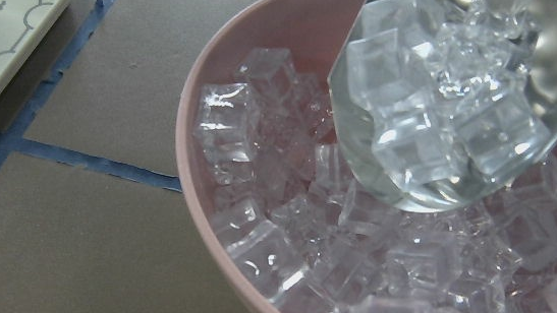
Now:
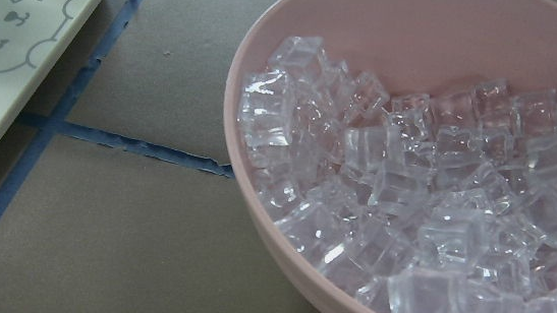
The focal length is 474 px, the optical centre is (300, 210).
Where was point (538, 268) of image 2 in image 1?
[514, 293]
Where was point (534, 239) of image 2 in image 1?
[509, 263]
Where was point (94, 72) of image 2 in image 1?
[55, 86]
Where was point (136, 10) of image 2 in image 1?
[102, 20]
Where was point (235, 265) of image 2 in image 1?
[200, 291]
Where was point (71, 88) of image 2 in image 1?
[30, 103]
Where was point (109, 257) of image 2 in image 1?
[65, 285]
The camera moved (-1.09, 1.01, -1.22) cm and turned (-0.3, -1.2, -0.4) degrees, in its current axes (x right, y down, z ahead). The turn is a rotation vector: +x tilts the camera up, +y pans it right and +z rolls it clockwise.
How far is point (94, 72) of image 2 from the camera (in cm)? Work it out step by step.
In image 1: (55, 86)
Lens distortion: small
Without the rotation = (55, 86) rotated by (0.3, 1.2, 0.4) degrees = (68, 83)
Parallax in x = 68 - 94 = -26 px
Pixels from centre = 68 - 300 = -232 px
Depth = (focal length * move right - pixels from centre * move ahead) / parallax = (474 * (-1.09) - (-232) * (-1.22)) / (-26) = (-516.66 - 283.04) / (-26) = -799.7 / (-26) = 30.8 cm
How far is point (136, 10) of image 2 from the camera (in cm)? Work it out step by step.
In image 1: (102, 20)
Lens distortion: small
Without the rotation = (102, 20) rotated by (0.3, 1.2, 0.4) degrees = (114, 17)
Parallax in x = 114 - 136 = -22 px
Pixels from centre = 114 - 300 = -186 px
Depth = (focal length * move right - pixels from centre * move ahead) / parallax = (474 * (-1.09) - (-186) * (-1.22)) / (-22) = (-516.66 - 226.92) / (-22) = -743.58 / (-22) = 33.8 cm
